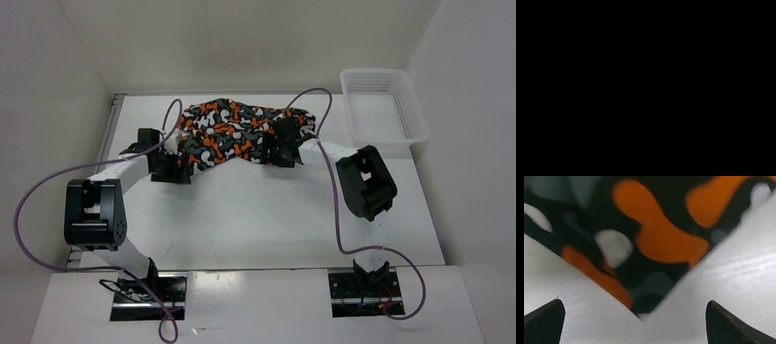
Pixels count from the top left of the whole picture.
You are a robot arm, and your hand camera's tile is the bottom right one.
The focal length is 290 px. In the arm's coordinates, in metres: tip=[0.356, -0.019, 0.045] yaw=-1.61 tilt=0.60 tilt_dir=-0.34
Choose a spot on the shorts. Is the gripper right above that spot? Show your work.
Shorts: at (652, 188)
Going straight down, the gripper lands at: (634, 303)
Error right in the picture ≈ 0.007 m
Error up in the picture ≈ 0.058 m
Picture right, in the arm's axes = (cos(yaw), sin(yaw)) = (cos(-1.61), sin(-1.61)) = (-0.039, -0.999)
Picture up, in the arm's axes = (-sin(yaw), cos(yaw)) = (0.999, -0.039)
Move = error right × picture right + error up × picture up = 0.007 × (-0.039, -0.999) + 0.058 × (0.999, -0.039) = (0.058, -0.009) m
Target = tip + move = (0.356, -0.019) + (0.058, -0.009) = (0.414, -0.028) m
Length of the move = √(0.058² + (-0.009)²) = 0.059 m
Lined up (within 0.02 m)? 0.059 ≥ 0.02, so no
